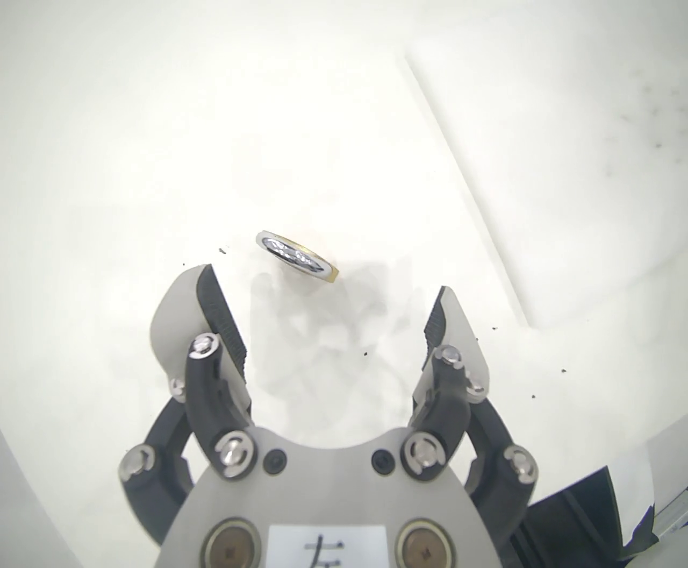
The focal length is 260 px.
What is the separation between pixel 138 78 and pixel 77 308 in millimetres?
162

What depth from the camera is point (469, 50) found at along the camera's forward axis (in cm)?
15.6

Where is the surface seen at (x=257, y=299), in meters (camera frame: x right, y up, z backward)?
(-0.051, -0.010, -0.170)

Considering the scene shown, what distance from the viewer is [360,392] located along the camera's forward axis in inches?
6.89

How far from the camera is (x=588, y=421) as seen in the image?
17.6 cm

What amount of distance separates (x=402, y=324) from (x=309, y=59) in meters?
0.180

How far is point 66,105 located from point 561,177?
1.115ft

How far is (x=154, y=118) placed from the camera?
15.9 centimetres

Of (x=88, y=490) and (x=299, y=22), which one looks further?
(x=88, y=490)

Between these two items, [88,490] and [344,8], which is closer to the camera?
[344,8]

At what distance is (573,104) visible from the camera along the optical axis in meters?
0.157

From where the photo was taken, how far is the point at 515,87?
0.157m

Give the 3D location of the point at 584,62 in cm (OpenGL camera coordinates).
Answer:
(17.4, 15.4, -15.5)

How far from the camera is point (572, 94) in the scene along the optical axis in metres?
0.157

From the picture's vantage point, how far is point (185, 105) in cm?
15.9

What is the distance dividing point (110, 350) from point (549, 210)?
31.5cm

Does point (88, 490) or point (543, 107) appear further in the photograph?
point (88, 490)
